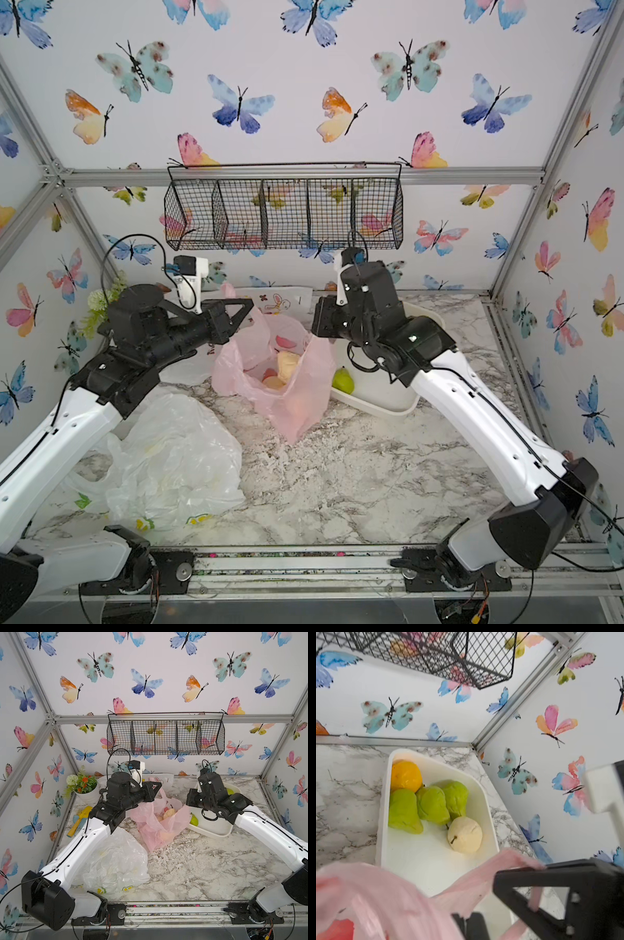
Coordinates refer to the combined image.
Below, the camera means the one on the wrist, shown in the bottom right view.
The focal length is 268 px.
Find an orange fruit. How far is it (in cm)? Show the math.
Pixel: (405, 776)
Endpoints: (391, 774), (422, 777)
Size in pixels = √((422 - 391)² + (777 - 774)²) = 31 px
Actual size ≈ 6.1 cm
Distance = focal length · actual size / size in pixels = 268 · 6.1 / 31 = 52.7 cm
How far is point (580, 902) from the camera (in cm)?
16.5
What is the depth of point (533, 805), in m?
0.817
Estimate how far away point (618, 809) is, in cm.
15.9
